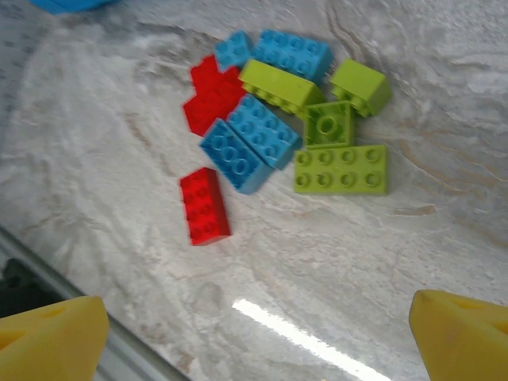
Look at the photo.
> Would the lime green brick at (350, 170) be on the right or left hand side of a person looking over the camera's shoulder?
right
> Between the lime green brick at (350, 170) and the red lego at (205, 210), which has the smaller pixel column number, counting from the image's left edge: the red lego at (205, 210) or the lime green brick at (350, 170)?
the red lego
